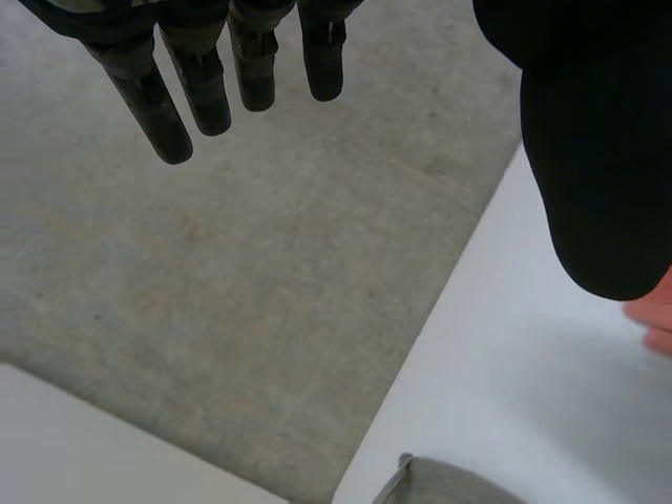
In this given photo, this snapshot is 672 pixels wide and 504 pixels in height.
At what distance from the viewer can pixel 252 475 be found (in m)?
0.670

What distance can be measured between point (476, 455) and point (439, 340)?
0.222 meters

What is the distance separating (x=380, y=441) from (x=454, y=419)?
0.197m

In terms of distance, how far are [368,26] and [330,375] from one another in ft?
1.870

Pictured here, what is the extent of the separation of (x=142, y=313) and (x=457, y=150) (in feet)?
1.880

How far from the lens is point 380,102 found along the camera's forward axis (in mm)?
667

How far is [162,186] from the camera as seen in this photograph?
64.7 cm

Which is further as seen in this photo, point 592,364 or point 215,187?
point 215,187

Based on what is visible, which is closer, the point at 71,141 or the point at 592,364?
the point at 592,364

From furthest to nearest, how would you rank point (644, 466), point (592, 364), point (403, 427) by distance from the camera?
point (403, 427) > point (592, 364) > point (644, 466)

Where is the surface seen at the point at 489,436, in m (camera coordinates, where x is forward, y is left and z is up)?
(0.368, -0.137, -0.163)

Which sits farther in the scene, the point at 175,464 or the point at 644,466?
the point at 175,464

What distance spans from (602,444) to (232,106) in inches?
24.61

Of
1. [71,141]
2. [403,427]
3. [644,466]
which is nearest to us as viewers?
[644,466]

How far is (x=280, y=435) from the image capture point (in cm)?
67.2

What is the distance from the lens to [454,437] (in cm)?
42.1

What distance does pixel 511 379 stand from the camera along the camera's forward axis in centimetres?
38.0

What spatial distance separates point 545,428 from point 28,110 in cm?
79.2

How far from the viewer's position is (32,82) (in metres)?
0.628

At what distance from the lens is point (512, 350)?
0.401 metres

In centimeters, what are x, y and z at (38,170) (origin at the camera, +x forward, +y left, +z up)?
(63.3, 46.3, 13.2)

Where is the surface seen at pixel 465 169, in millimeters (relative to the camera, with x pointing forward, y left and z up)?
(681, -213, 143)

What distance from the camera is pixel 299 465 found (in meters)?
0.676
